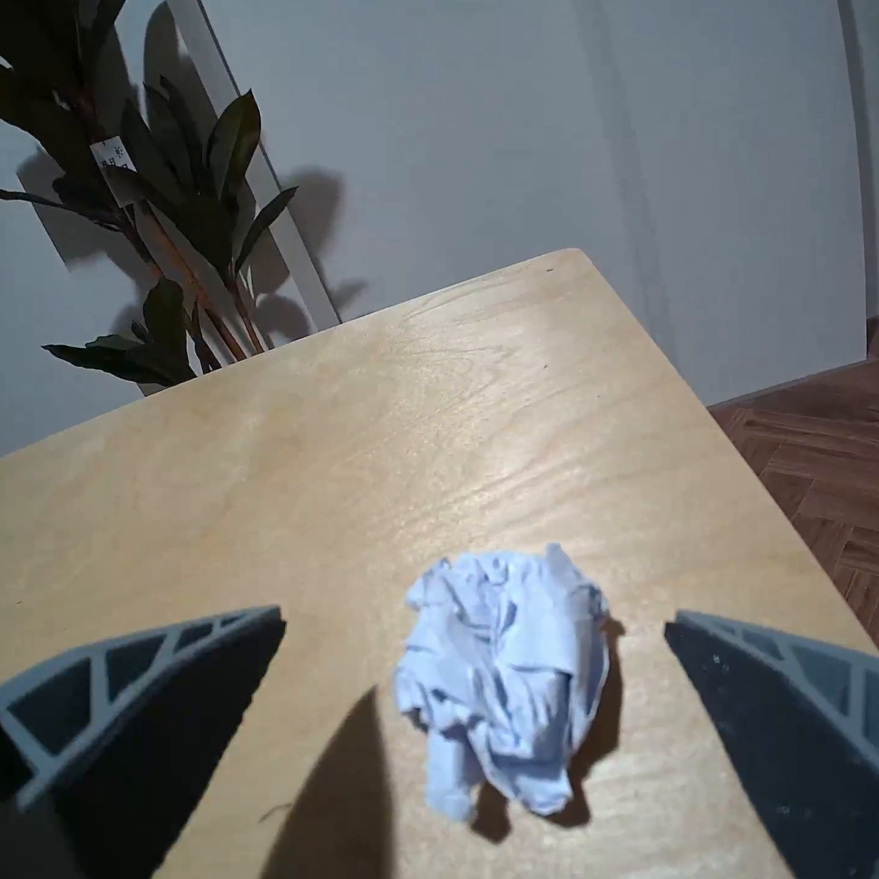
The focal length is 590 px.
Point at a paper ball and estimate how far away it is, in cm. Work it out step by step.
Position in the image: (503, 672)
Edges: (394, 692), (606, 677)
Size in pixels = sqrt((606 - 394)^2 + (692 - 677)^2) = 213 px
Physical size: about 3.8 cm
Distance = focal length * physical size / size in pixels = 590 * 3.8 / 213 = 10.5 cm
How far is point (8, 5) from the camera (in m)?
0.748
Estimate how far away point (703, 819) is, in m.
0.092
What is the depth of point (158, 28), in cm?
103.2
